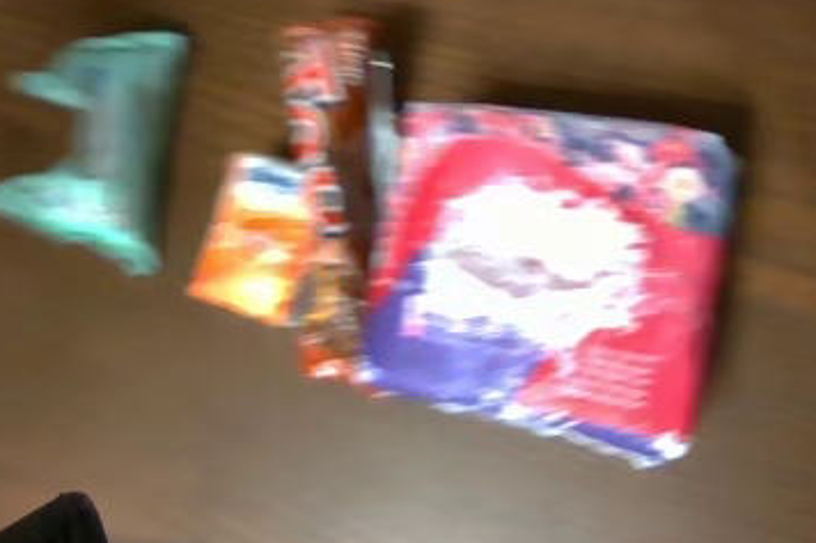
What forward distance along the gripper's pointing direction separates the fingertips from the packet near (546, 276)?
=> Something like 17.5 cm.
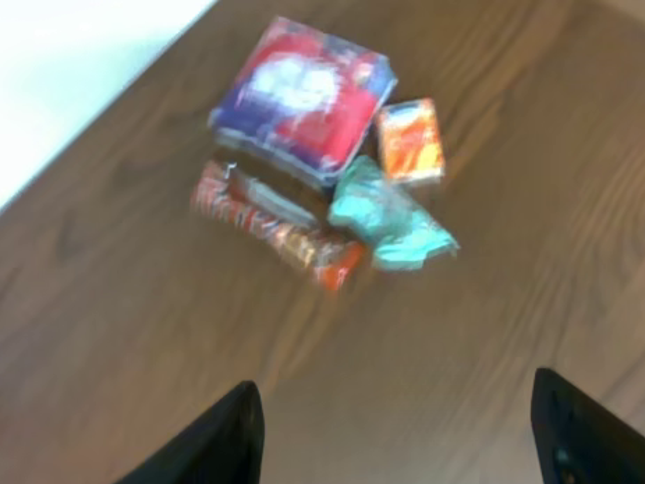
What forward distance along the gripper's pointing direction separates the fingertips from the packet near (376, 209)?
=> Something like 30.1 cm.
